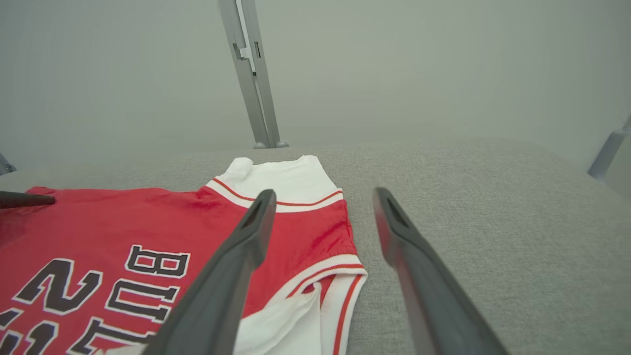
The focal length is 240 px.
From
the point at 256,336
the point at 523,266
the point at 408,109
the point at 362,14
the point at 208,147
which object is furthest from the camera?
the point at 208,147

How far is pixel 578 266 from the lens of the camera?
0.18m

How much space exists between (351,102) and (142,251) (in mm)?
550

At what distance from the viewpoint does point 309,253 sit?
0.20 metres

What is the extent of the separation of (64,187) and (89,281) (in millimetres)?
248

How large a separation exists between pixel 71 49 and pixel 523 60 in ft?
3.69

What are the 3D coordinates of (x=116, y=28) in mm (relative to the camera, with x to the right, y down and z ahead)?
(-488, -362, 570)

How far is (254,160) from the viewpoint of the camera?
14.71 inches

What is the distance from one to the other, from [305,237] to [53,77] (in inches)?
36.02

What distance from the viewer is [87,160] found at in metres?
0.81

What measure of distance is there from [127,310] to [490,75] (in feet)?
2.50

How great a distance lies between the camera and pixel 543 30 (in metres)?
0.51

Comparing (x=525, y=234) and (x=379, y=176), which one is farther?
(x=379, y=176)

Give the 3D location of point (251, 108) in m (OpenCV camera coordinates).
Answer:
(-0.176, -0.186, 0.665)

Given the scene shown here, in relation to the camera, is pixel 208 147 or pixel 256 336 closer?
pixel 256 336

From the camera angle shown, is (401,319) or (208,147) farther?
(208,147)

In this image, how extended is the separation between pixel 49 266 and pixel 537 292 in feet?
1.36

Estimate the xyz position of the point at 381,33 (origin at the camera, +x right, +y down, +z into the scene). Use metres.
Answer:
(0.147, -0.321, 0.540)

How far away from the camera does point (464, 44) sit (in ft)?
1.77

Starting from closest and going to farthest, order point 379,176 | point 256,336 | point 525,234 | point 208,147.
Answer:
point 256,336 → point 525,234 → point 379,176 → point 208,147

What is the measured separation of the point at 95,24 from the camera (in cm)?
56.6

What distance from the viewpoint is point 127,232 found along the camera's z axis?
0.25 meters

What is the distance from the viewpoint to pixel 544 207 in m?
0.24
